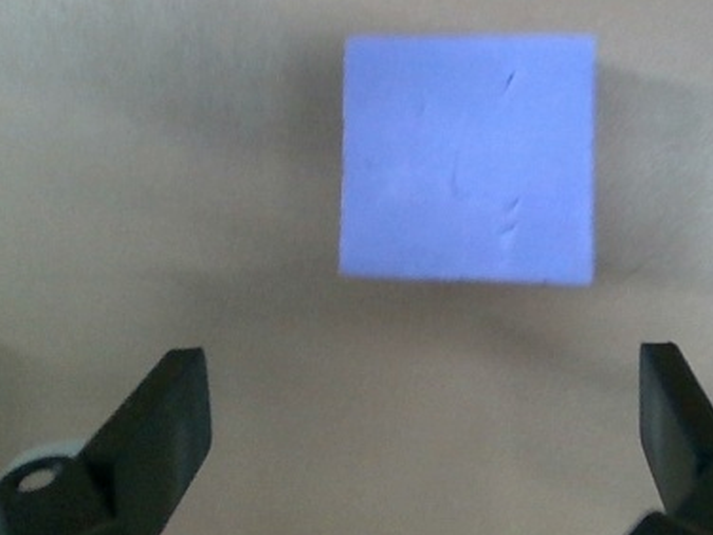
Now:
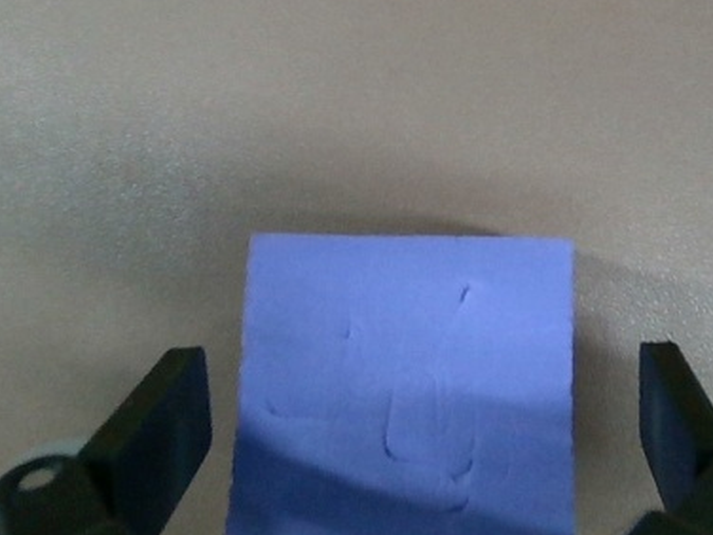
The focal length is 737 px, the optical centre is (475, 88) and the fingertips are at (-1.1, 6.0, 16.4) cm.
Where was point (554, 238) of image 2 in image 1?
[581, 34]
